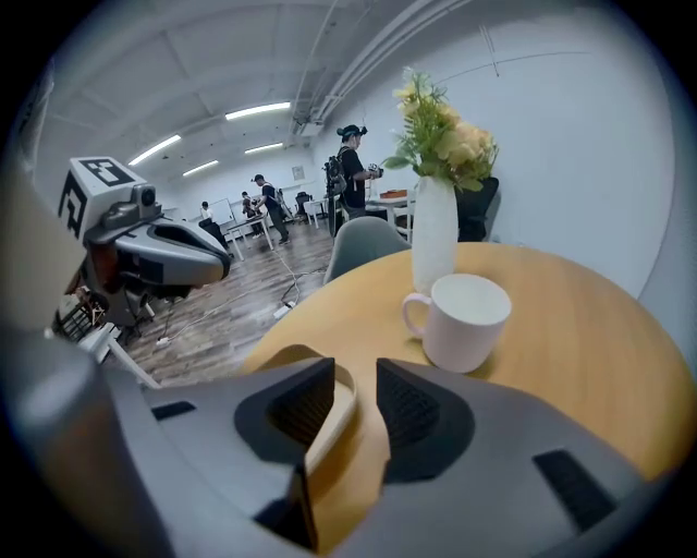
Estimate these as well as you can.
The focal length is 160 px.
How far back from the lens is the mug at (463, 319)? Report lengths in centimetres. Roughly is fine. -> 12 cm.
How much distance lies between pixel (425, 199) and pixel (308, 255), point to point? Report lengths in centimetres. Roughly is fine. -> 278 cm.
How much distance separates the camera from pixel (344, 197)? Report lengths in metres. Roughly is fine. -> 1.68 m.
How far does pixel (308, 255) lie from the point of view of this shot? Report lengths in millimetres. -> 2829 mm.
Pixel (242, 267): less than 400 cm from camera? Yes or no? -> Yes.
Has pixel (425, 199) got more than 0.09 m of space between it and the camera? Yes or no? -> Yes.
